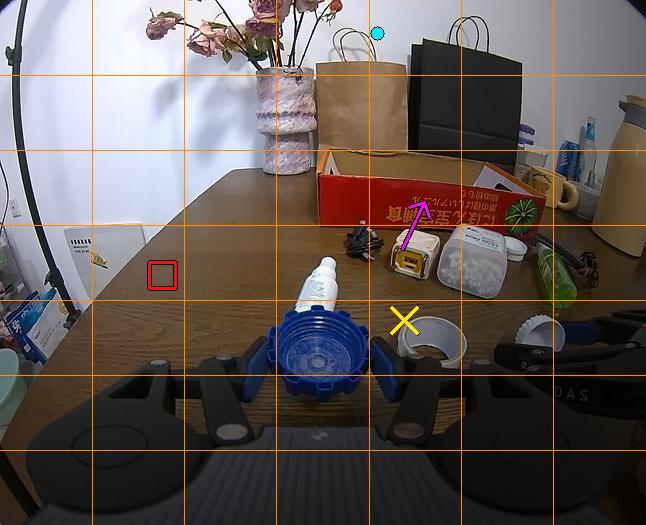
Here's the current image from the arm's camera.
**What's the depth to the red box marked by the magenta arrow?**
It's 36.2 cm away.

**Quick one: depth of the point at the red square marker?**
Close to 29.6 cm.

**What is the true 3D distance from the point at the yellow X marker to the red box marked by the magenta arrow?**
Straight line: 18.8 cm.

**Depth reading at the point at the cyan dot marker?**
55.0 cm.

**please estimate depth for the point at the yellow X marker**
Estimated at 23.8 cm.

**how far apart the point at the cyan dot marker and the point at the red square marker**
Approximately 69.7 cm.

